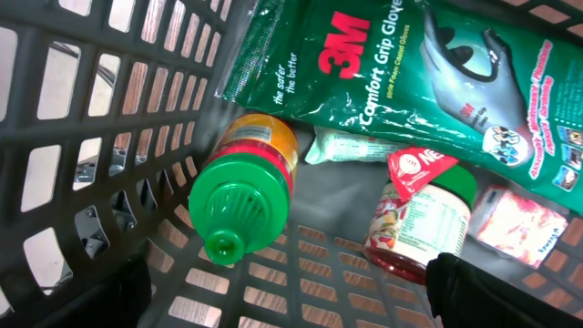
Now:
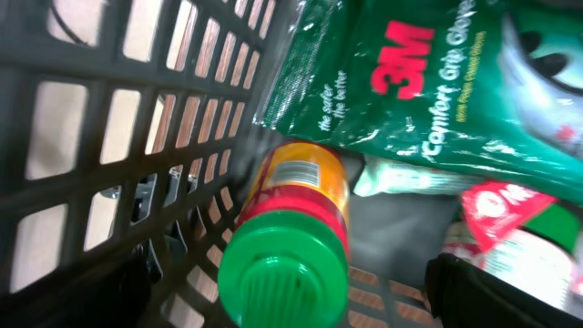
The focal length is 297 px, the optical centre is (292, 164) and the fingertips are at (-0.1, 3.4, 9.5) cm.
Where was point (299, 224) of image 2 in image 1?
[253, 161]
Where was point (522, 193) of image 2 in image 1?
[434, 156]
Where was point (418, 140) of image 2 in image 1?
[355, 112]
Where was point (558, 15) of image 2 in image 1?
[467, 15]
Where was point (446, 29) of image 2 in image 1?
[381, 21]
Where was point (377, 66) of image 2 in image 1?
[323, 50]
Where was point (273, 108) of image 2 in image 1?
[233, 83]
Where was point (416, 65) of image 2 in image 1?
[355, 50]
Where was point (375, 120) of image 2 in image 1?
[321, 96]
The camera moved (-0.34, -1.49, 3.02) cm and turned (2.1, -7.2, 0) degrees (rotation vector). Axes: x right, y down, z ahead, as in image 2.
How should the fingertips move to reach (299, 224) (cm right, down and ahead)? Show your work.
Same point in image 1: (253, 161)
Lens distortion: small
Corrected for the turn = (253, 161) rotated by (-2.1, 7.2, 0) degrees = (291, 172)
Disparity in y = 172 - 224 = -52 px
Pixels from centre = 172 - 164 = 8 px
Depth = (focal length * move down - pixels from centre * move ahead) / disparity = (297 * (-1.49) - 8 * 3.02) / (-52) = (-442.53 - 24.16) / (-52) = -466.69 / (-52) = 9.0 cm
Right of the camera = (x - centre x) * depth / focal length = (299 - 292) * 9.0 / 297 = 0.2 cm
Down from the camera = (y - centre y) * depth / focal length = (224 - 164) * 9.0 / 297 = 1.8 cm
Offset = (right, down, depth) - fingertips = (0.2, 1.8, 9.0) - (-0.1, 3.4, 9.5) = (0.3, -1.6, -0.5) cm
Between the fingers? maybe
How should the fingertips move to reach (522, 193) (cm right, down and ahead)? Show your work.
Same point in image 1: (434, 156)
Lens distortion: small
Corrected for the turn = (434, 156) rotated by (-2.1, 7.2, 0) degrees = (483, 167)
Disparity in x = 483 - 522 = -39 px
Pixels from centre = 483 - 292 = 191 px
Depth = (focal length * move right - pixels from centre * move ahead) / disparity = (297 * (-0.34) - 191 * 3.02) / (-39) = (-100.98 - 576.82) / (-39) = -677.8 / (-39) = 17.4 cm
Right of the camera: about 13.7 cm
Down from the camera: about 1.7 cm
Offset = (right, down, depth) - fingertips = (13.7, 1.7, 17.4) - (-0.1, 3.4, 9.5) = (13.8, -1.7, 7.9) cm
Between the fingers? no
